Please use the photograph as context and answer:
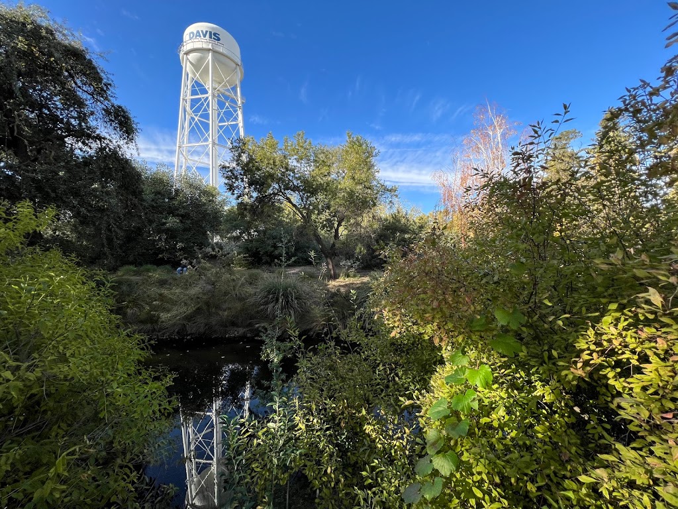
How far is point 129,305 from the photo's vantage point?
659cm

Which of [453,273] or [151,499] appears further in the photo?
[151,499]

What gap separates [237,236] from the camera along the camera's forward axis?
1448 centimetres

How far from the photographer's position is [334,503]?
1.83 meters

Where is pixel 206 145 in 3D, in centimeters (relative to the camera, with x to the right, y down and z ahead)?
(-907, -748, 1900)

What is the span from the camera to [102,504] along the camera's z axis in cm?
143

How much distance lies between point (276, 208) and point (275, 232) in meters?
2.51

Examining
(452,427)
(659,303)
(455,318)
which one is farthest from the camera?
(455,318)

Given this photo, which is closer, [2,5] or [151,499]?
[151,499]

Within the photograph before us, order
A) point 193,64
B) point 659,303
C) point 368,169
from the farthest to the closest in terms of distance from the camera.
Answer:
point 193,64
point 368,169
point 659,303

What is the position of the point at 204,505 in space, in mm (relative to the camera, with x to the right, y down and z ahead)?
(-1084, 2016, 2227)

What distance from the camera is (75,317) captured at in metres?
1.51

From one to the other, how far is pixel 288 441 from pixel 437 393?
1321 mm

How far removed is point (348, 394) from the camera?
212cm

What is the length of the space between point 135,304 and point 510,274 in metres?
8.05

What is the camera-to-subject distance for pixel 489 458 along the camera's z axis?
105 cm

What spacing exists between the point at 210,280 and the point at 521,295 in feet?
24.1

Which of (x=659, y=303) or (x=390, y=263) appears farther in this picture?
(x=390, y=263)

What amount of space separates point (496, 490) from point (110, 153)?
32.3ft

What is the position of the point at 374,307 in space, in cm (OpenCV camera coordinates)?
(29, 44, 227)

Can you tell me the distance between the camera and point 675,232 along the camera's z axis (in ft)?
3.45

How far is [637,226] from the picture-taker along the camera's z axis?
1262 millimetres

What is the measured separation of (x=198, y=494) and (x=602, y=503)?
2.74 m
